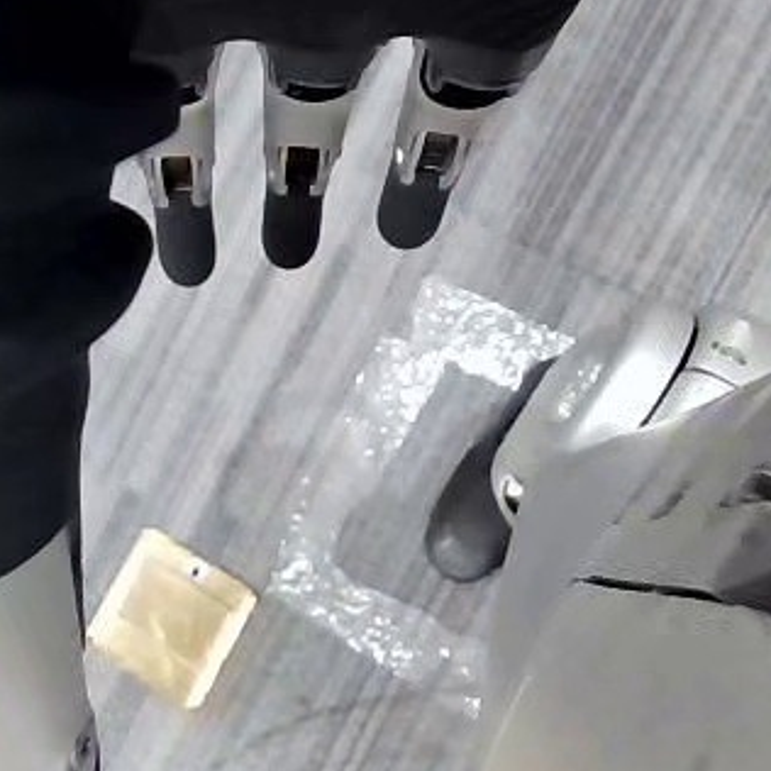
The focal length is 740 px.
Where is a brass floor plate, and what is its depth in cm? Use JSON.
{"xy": [172, 616], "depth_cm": 57.6}
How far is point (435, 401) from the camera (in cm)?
58.2
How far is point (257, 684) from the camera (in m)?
0.56
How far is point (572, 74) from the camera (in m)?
0.60
